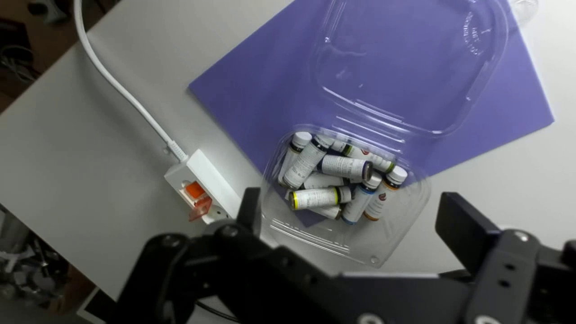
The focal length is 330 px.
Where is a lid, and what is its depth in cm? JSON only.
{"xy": [408, 52], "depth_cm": 34.9}
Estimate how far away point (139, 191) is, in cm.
52.4
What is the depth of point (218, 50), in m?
0.384
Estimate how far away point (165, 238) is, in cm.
10.6
